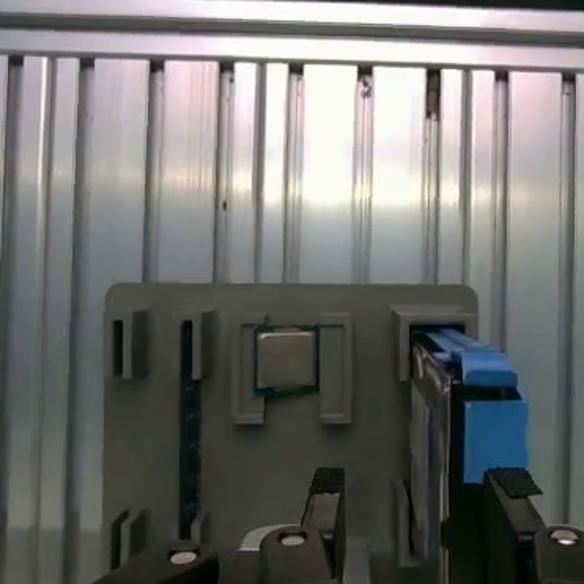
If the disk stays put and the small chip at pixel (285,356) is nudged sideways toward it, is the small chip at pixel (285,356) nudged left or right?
right

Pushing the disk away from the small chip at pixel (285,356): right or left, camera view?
right

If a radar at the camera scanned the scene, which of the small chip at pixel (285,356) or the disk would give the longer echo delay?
the small chip

